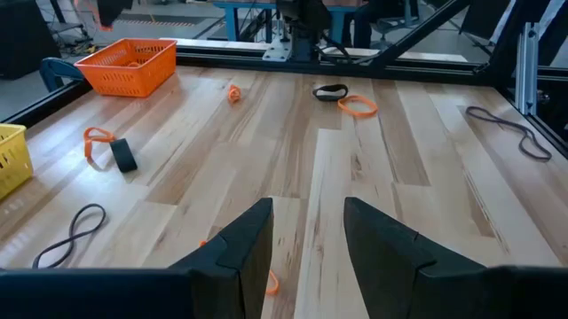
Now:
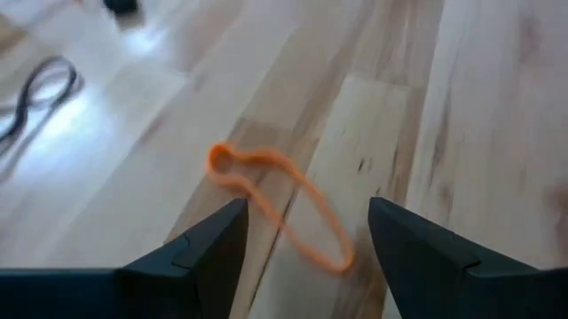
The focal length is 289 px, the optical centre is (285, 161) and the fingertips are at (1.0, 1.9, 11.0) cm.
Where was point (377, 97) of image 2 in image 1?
[284, 206]
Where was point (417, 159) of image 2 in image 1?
[306, 234]
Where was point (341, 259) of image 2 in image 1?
[273, 285]
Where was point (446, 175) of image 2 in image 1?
[320, 241]
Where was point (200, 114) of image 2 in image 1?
[188, 227]
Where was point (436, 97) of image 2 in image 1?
[313, 203]
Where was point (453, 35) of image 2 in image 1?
[320, 168]
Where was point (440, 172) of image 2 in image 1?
[317, 239]
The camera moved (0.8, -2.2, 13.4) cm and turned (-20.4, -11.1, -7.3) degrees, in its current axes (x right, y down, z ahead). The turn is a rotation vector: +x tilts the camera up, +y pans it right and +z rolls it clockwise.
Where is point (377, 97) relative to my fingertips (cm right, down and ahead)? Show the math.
In image 1: (284, 206)
Lens distortion: small
Without the rotation = (284, 206) rotated by (20.4, 11.1, 7.3) degrees = (342, 105)
Parallax in x = 342 − 377 = -35 px
Pixels from centre = 342 − 285 = 57 px
Depth = (focal length × move right − pixels from centre × move ahead) / parallax = (289 × 0.8 − 57 × 13.4) / (-35) = (231.2 − 763.8) / (-35) = -532.6 / (-35) = 15.2 cm
Right of the camera = (x − centre x) × depth / focal length = (377 − 285) × 15.2 / 289 = 4.8 cm
Down from the camera = (y − centre y) × depth / focal length = (97 − 161) × 15.2 / 289 = -3.4 cm
Offset = (right, down, depth) − fingertips = (4.8, -3.4, 15.2) − (1.0, 1.9, 11.0) = (3.8, -5.3, 4.2) cm
If I closed now, would that point be between the fingertips? no
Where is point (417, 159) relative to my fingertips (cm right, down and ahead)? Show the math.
In image 1: (306, 234)
Lens distortion: small
Without the rotation = (306, 234) rotated by (20.4, 11.1, 7.3) degrees = (360, 136)
Parallax in x = 360 − 417 = -57 px
Pixels from centre = 360 − 285 = 75 px
Depth = (focal length × move right − pixels from centre × move ahead) / parallax = (289 × 0.8 − 75 × 13.4) / (-57) = (231.2 − 1005) / (-57) = -773.8 / (-57) = 13.6 cm
Right of the camera = (x − centre x) × depth / focal length = (417 − 285) × 13.6 / 289 = 6.2 cm
Down from the camera = (y − centre y) × depth / focal length = (159 − 161) × 13.6 / 289 = -0.1 cm
Offset = (right, down, depth) − fingertips = (6.2, -0.1, 13.6) − (1.0, 1.9, 11.0) = (5.2, -2.0, 2.6) cm
If I closed now, would that point be between the fingertips? no
